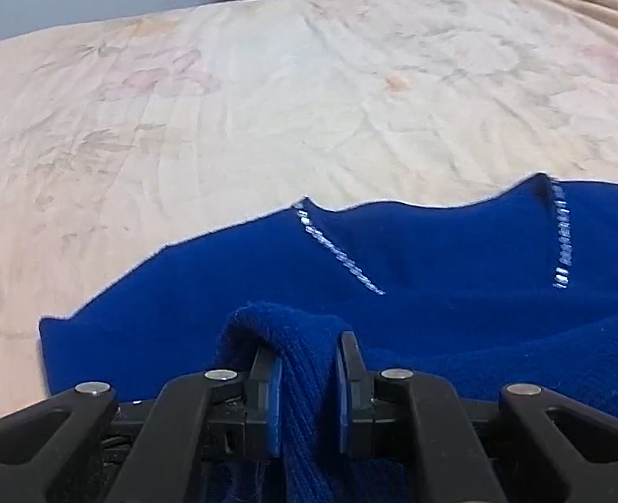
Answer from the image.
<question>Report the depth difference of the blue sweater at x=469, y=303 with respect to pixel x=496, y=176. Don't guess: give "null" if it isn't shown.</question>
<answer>Roughly -9.7 cm</answer>
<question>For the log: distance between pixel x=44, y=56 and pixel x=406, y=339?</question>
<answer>Roughly 48.7 cm</answer>
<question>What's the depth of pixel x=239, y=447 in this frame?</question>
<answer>Roughly 9.9 cm</answer>
